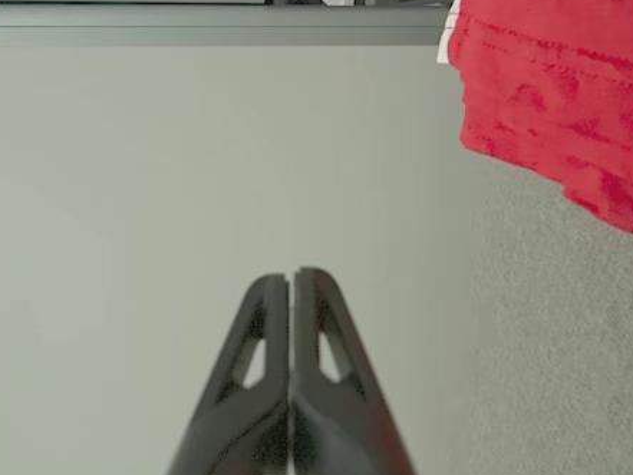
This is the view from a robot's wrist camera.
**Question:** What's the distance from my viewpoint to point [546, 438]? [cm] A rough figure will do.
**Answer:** 33

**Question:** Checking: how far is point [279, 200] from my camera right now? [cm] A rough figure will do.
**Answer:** 73

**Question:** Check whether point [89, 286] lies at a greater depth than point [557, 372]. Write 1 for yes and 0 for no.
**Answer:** 1

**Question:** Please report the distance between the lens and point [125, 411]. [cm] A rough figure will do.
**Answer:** 83

